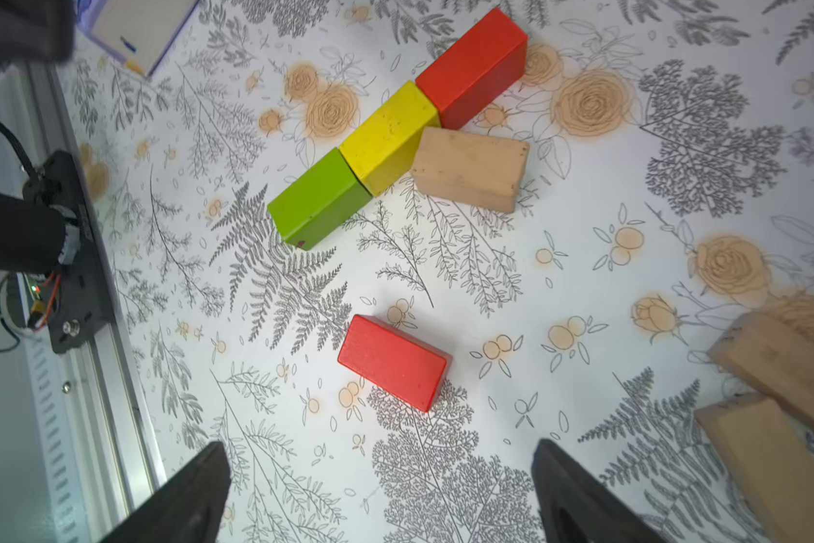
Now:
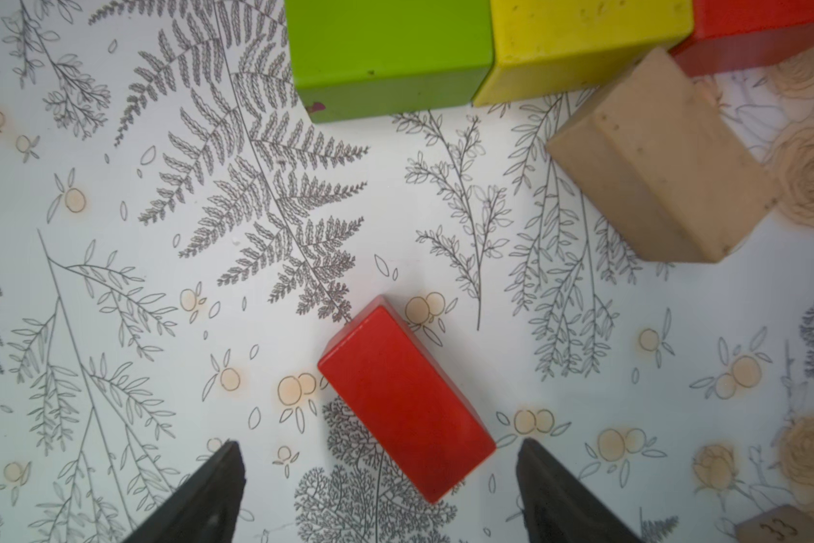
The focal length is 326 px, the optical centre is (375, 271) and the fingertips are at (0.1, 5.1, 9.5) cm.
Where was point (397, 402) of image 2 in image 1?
[387, 365]
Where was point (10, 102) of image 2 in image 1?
[188, 317]
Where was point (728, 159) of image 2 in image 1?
[487, 147]
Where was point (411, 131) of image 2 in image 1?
[352, 226]
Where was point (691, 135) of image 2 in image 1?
[462, 149]
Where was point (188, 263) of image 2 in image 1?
[275, 350]
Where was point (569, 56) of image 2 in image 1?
[388, 156]
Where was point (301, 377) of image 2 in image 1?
[348, 386]
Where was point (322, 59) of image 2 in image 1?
[288, 225]
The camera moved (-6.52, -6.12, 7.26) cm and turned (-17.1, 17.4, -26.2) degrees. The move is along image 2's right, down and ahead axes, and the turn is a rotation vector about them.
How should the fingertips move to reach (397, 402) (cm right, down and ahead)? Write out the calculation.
Match in image 1: (387, 365)
Lens distortion: small
With the camera's turn undone = (387, 365) rotated by (17.1, -17.4, 26.2) degrees = (268, 243)
Disparity in y = 243 − 402 = -159 px
Pixels from centre = 243 − 271 = -28 px
Depth = (focal length × move down − pixels from centre × move ahead) ÷ disparity = (326 × (-6.12) − (-28) × 7.26) ÷ (-159) = (-1995.12 − (-203.28)) ÷ (-159) = -1791.84 ÷ (-159) = 11.3 cm
Right of the camera ≈ 0.7 cm
Down from the camera ≈ 4.2 cm
From the fingertips = (right, down, depth) − fingertips = (0.7, 4.2, 11.3) − (0.1, 5.1, 9.5) = (0.6, -0.9, 1.8) cm
Between the fingers? no
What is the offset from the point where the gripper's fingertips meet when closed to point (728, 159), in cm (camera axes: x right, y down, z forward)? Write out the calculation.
Match in image 1: (487, 147)
Lens distortion: small
With the camera's turn undone = (487, 147) rotated by (17.1, -17.4, 26.2) degrees = (462, 86)
Disparity in x = 462 − 728 = -266 px
Pixels from centre = 462 − 375 = 87 px
Depth = (focal length × move right − pixels from centre × move ahead) ÷ disparity = (326 × (-6.52) − 87 × 7.26) ÷ (-266) = (-2125.52 − 631.62) ÷ (-266) = -2757.14 ÷ (-266) = 10.4 cm
Right of the camera ≈ 11.3 cm
Down from the camera ≈ -3.4 cm
From the fingertips = (right, down, depth) − fingertips = (11.3, -3.4, 10.4) − (0.1, 5.1, 9.5) = (11.2, -8.5, 0.9) cm
Between the fingers? no
